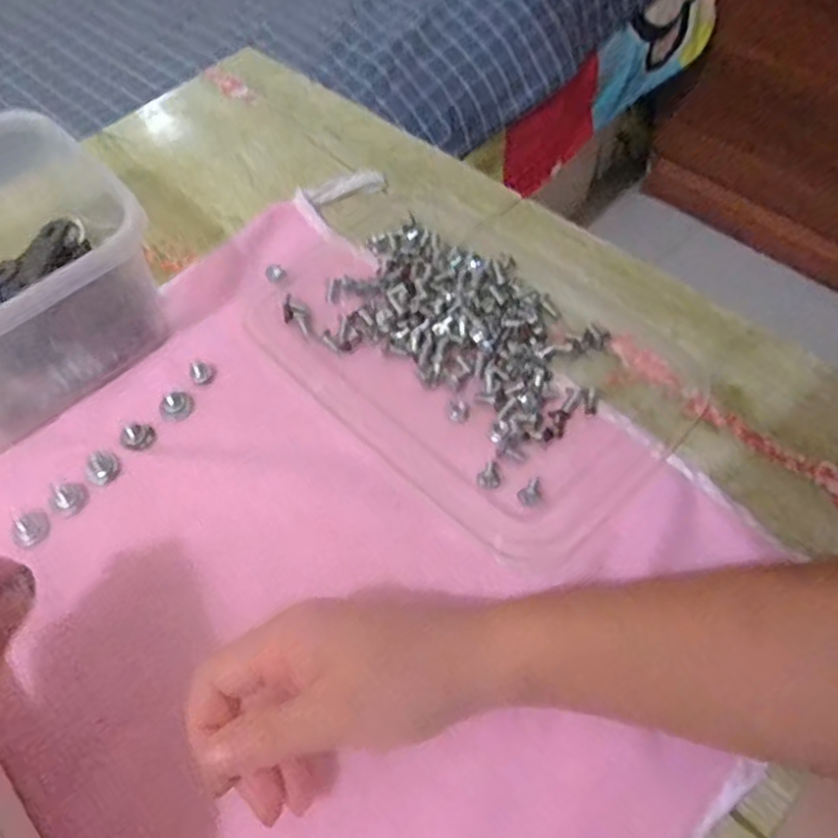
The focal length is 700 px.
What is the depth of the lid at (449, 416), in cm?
39.3
